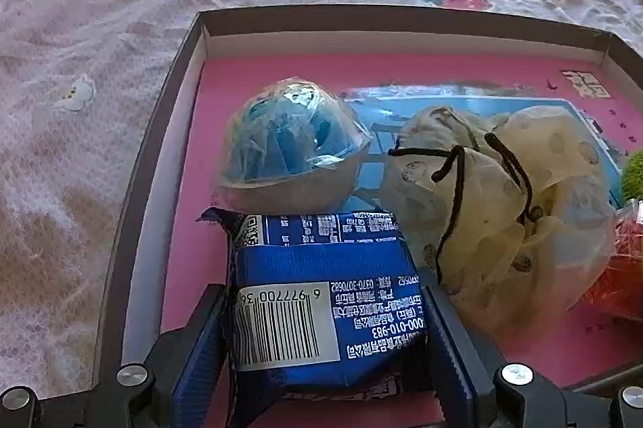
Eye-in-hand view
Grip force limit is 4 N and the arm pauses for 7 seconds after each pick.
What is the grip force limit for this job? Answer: 4 N
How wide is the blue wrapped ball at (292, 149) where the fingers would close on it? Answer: 4.4 centimeters
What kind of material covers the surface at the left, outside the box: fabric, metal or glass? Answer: Fabric
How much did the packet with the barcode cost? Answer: Can't tell from the photo.
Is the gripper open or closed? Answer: Open
